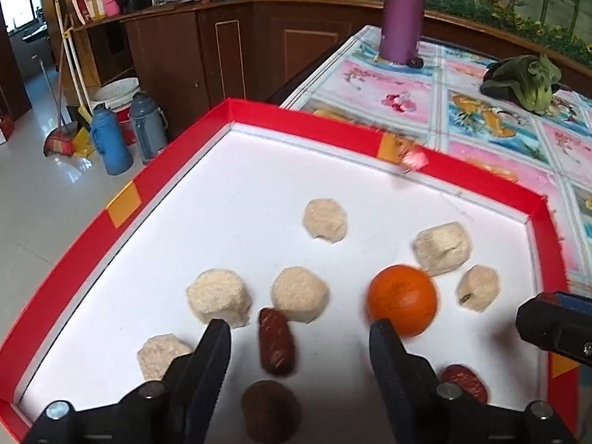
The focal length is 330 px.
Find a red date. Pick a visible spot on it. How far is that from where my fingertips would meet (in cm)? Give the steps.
Where the fingertips would meet: pixel (297, 330), depth ≈ 13.1 cm
Red date: pixel (276, 340), depth ≈ 13.1 cm
Forward = object depth − fingertip depth = 13.1 − 13.1 = 0.0 cm
Right of the fingertips ≈ -0.9 cm
Down from the fingertips ≈ 0.4 cm
Straight-line distance = √(forward² + right² + down²) = √(0.0² + (-0.9)² + 0.4²) = 1.0 cm
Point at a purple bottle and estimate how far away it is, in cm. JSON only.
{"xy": [402, 19], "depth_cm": 36.9}
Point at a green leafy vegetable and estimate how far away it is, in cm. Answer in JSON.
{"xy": [526, 78], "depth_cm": 31.4}
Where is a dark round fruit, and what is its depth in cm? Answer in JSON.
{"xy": [271, 410], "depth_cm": 10.7}
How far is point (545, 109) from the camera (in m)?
0.330
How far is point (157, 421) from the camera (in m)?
0.065
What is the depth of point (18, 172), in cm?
150.6
